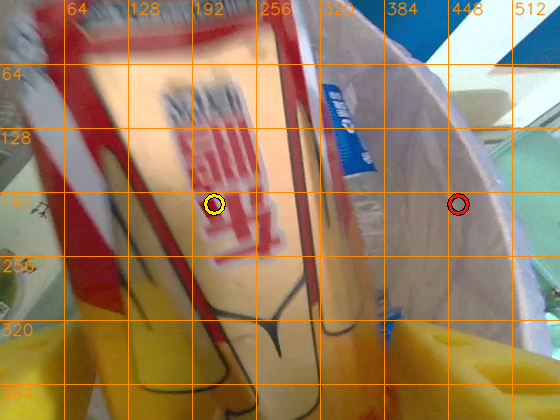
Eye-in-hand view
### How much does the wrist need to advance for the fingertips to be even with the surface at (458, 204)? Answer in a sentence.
The remaining forward travel before the fingers are even with the surface at (458, 204) is 6.7 cm.

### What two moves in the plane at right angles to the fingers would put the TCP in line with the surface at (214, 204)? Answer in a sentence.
Getting the TCP in line with the surface at (214, 204) takes 0.5 cm to the left and 4.1 cm up.

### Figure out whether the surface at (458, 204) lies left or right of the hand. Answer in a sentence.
Relative to the gripper, the surface at (458, 204) is on the right.

